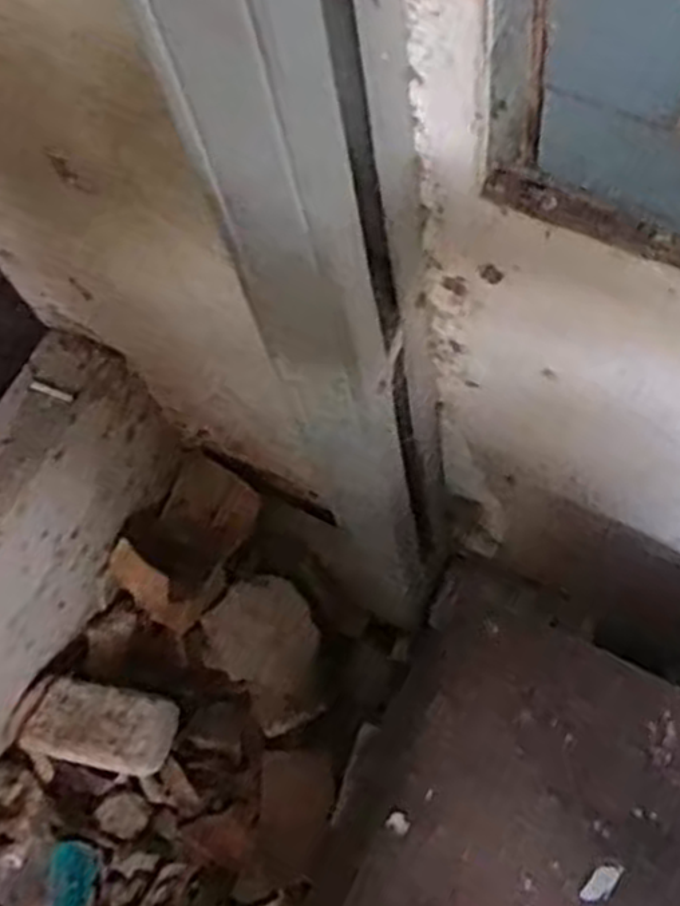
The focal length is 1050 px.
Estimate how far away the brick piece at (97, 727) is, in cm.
145.2
